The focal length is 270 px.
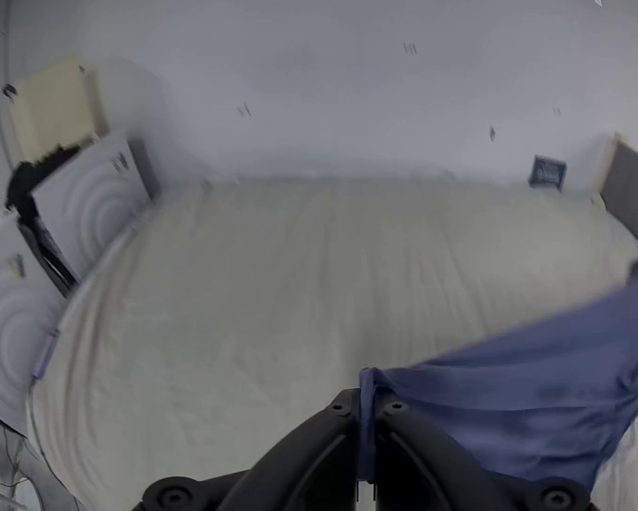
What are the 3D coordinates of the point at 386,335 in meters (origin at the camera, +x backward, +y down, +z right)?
(-0.446, 0.142, 0.117)

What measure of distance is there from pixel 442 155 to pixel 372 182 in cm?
31.0

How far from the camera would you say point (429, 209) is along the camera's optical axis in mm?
746

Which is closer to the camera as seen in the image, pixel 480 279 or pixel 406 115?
pixel 480 279

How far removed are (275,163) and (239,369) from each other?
0.903 metres

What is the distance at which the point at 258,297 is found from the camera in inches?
21.92

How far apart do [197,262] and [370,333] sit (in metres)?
0.490

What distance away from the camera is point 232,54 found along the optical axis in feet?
2.733

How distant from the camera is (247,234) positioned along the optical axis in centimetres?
74.1

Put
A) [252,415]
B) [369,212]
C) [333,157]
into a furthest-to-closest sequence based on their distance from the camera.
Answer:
[333,157] → [369,212] → [252,415]

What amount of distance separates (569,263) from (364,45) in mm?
947

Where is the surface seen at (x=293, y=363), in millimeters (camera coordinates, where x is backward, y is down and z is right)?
(-431, 183, -48)

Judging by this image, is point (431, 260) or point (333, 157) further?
point (333, 157)

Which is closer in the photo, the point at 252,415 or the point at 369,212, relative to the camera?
the point at 252,415

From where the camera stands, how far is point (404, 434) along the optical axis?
0.221 ft

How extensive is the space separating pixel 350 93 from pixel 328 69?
0.122 metres

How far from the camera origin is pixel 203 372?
1.421 ft

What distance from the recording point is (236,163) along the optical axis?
1.148 meters

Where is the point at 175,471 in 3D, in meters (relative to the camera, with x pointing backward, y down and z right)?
(-0.296, 0.333, -0.250)

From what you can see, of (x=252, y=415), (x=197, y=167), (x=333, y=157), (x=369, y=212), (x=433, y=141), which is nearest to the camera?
(x=252, y=415)

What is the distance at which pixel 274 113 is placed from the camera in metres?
0.971

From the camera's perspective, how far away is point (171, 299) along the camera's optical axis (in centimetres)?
58.2

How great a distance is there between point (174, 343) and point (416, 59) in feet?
3.542
